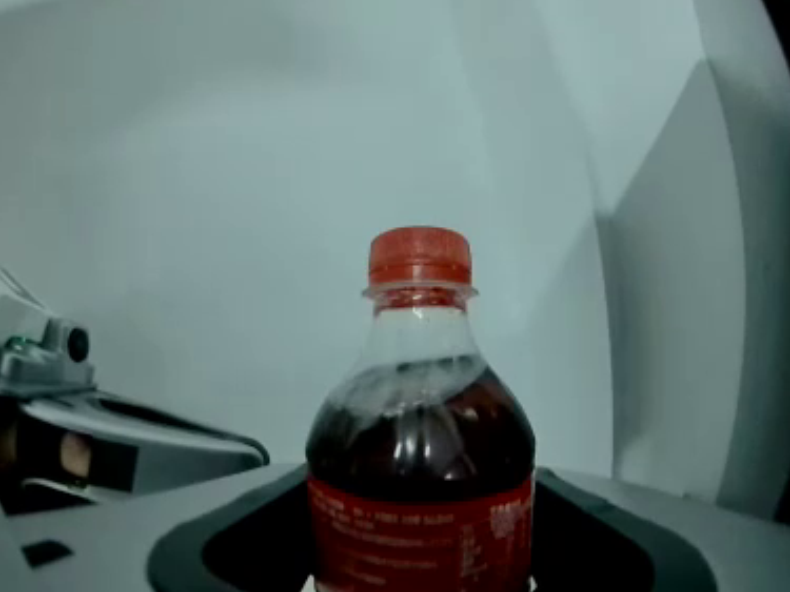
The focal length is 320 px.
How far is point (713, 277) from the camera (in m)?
0.331
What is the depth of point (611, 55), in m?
0.328
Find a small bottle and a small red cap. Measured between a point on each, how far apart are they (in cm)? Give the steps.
Small bottle: at (422, 443), depth ≈ 6.1 cm
Small red cap: at (403, 255), depth ≈ 7.9 cm
Difference in the image plane ≈ 4.1 cm
Depth difference = 7.9 − 6.1 = 1.8 cm
Straight-line distance = √(difference in the image plane² + depth difference²) = √(4.1² + 1.8²) = 4.5 cm
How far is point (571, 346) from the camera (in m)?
0.442
